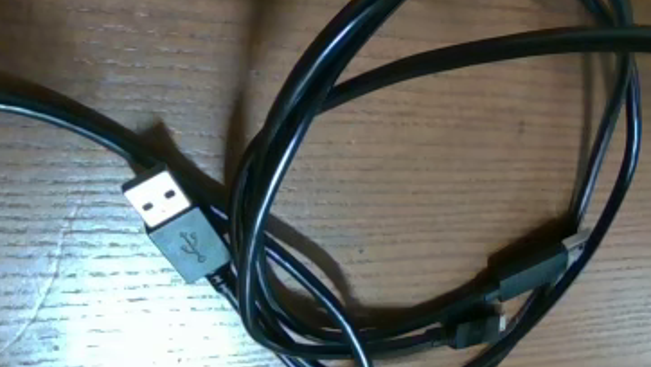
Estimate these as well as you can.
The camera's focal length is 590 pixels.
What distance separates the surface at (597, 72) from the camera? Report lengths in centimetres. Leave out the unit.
19.3
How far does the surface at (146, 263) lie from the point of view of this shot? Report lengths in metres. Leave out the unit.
0.162
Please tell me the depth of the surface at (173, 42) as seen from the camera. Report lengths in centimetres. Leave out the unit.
14.6
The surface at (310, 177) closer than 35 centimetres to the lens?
yes
